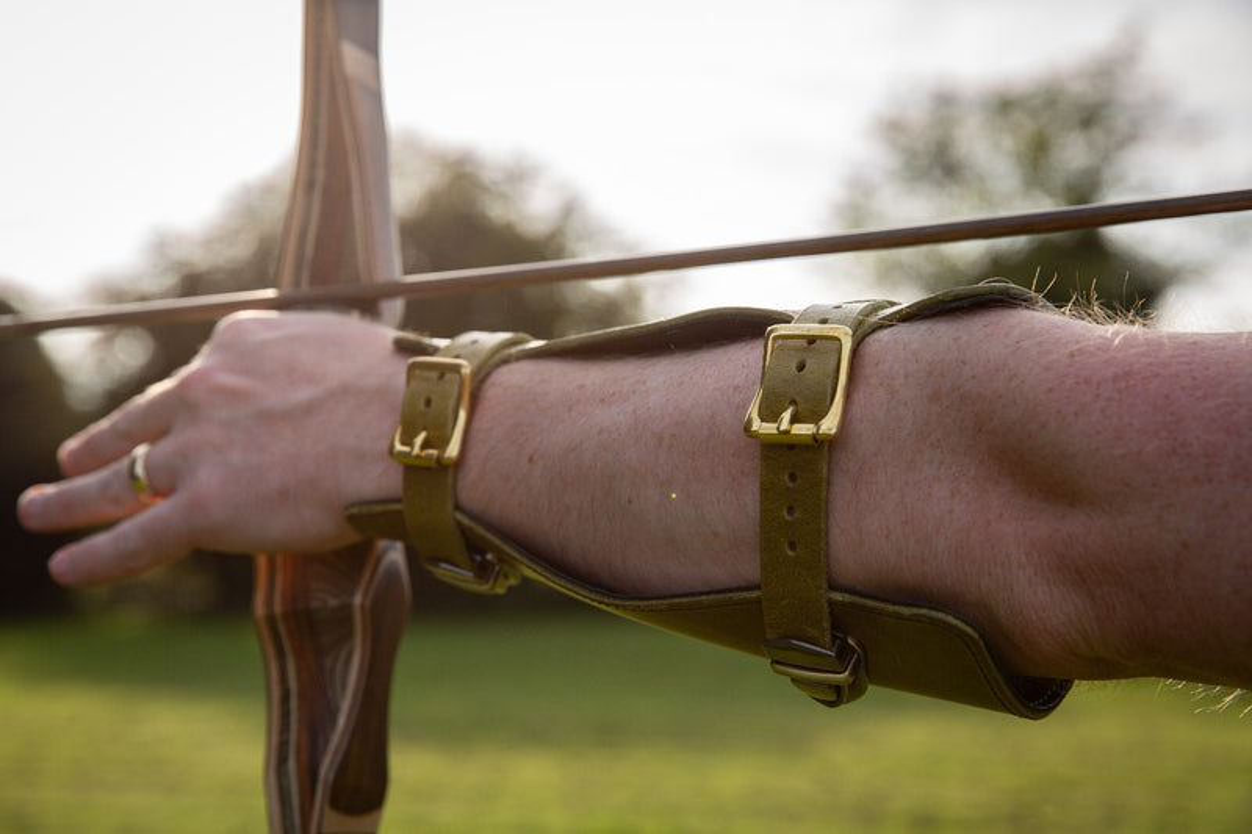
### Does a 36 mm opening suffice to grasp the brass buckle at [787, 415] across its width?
yep

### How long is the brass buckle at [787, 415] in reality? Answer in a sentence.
The longest side of the brass buckle at [787, 415] is approximately 37 mm.

